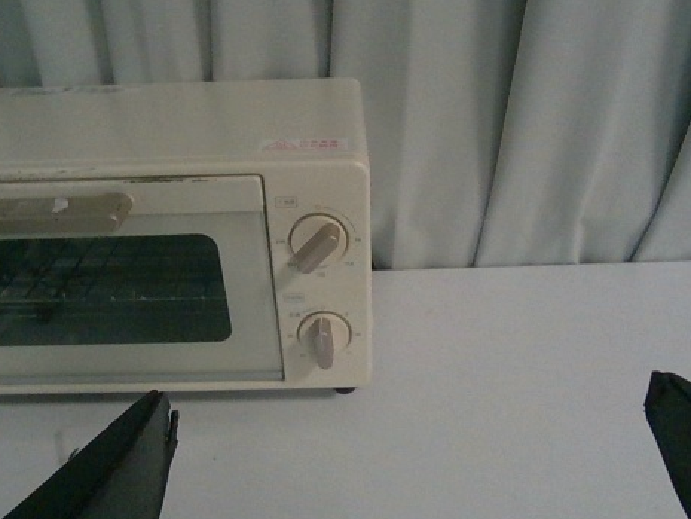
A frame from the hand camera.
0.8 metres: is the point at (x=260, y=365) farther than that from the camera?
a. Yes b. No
b
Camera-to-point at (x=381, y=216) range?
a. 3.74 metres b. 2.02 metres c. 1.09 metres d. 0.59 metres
d
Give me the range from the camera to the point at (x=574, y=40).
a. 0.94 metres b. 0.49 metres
b
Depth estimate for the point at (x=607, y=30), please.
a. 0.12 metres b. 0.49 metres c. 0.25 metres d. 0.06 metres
b
